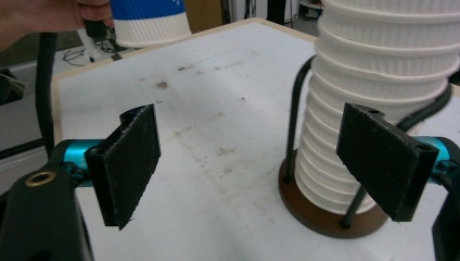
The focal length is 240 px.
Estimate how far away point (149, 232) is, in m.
0.219
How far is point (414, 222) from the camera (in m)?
0.208
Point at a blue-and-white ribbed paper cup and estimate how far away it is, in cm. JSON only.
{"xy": [151, 21], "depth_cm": 21.3}
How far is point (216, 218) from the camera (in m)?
0.225
